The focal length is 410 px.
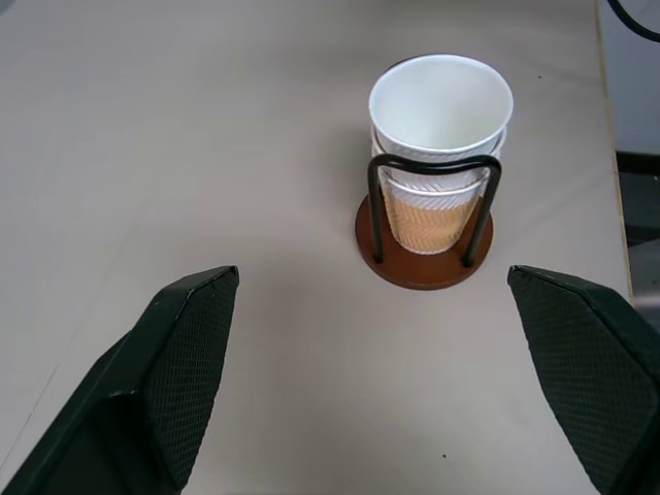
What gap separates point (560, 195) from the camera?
0.319 meters

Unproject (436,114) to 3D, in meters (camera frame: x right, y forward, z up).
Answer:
(0.066, 0.253, 0.084)

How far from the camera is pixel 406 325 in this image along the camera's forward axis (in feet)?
0.924

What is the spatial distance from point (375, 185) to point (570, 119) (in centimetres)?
23.7

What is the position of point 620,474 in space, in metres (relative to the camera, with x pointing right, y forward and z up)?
(0.046, 0.064, -0.036)

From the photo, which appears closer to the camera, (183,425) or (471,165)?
(183,425)

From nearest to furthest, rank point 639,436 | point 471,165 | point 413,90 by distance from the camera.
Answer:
point 639,436 → point 471,165 → point 413,90

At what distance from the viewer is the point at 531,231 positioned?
0.306m

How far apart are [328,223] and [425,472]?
18.8 cm

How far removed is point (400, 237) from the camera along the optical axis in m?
0.287

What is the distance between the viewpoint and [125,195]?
377 millimetres

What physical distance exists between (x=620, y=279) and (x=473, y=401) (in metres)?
0.139

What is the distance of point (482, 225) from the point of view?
251 millimetres

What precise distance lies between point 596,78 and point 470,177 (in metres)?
0.269

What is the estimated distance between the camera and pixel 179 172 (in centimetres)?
38.2

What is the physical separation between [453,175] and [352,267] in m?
0.120

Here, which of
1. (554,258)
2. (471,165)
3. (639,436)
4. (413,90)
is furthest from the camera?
(554,258)

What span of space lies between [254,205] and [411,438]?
0.716ft

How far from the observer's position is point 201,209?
1.170 feet

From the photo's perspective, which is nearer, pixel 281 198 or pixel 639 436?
pixel 639 436

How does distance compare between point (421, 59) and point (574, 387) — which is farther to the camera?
point (421, 59)

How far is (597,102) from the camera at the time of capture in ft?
1.193

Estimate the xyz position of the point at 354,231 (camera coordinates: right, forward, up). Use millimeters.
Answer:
(18, 323, 14)
